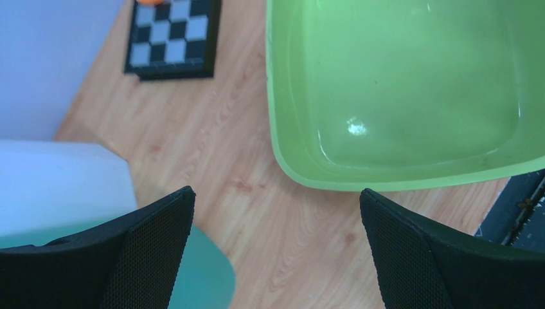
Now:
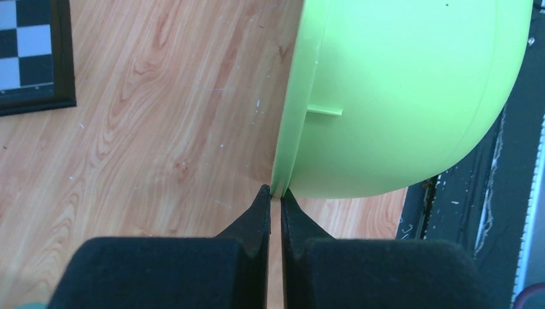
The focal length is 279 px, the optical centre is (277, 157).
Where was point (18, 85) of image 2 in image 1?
[182, 59]
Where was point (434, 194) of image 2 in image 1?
[529, 216]
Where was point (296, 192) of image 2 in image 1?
moved
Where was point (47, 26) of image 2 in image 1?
[206, 18]
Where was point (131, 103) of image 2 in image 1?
[250, 80]
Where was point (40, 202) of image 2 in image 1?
[181, 144]
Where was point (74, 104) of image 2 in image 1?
[212, 76]
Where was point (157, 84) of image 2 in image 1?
hidden
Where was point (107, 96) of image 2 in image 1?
[235, 72]
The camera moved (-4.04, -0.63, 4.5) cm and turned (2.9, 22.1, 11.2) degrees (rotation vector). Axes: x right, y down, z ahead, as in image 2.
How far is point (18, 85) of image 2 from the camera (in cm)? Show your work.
In image 1: (182, 59)
Lens distortion: small
Corrected for the turn = (182, 59) rotated by (-2.9, -22.1, -11.2) degrees = (16, 88)
Parallax in y = 88 - 85 = 3 px, too small to triangulate
Depth ≈ 30.4 cm
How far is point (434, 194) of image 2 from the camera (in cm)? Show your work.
In image 1: (529, 216)
Lens distortion: small
Corrected for the turn = (529, 216) rotated by (-2.9, -22.1, -11.2) degrees = (386, 186)
Parallax in x = 386 - 434 = -48 px
Pixels from centre = 386 - 277 = 109 px
Depth = (focal length · move right - pixels from centre · move ahead) / parallax = (279 · (-4.04) - 109 · 4.5) / (-48) = (-1127.16 - 490.5) / (-48) = -1617.66 / (-48) = 33.7 cm
